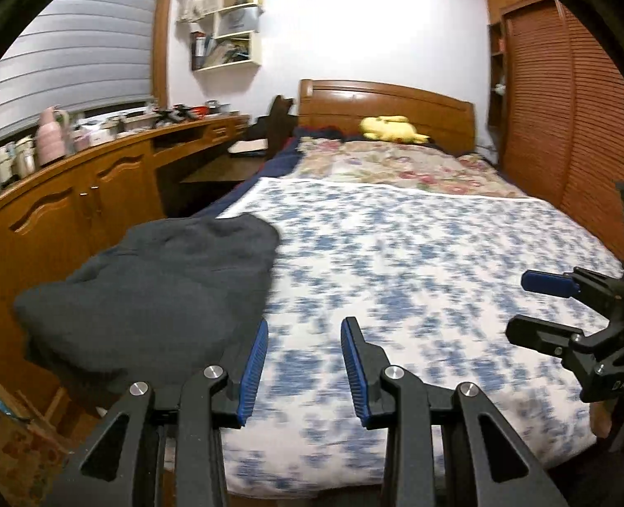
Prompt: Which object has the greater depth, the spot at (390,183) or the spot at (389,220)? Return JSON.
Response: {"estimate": "spot at (390,183)"}

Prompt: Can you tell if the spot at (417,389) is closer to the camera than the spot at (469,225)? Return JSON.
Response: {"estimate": true}

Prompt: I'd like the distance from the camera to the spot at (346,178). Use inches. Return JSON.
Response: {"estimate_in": 35.2}

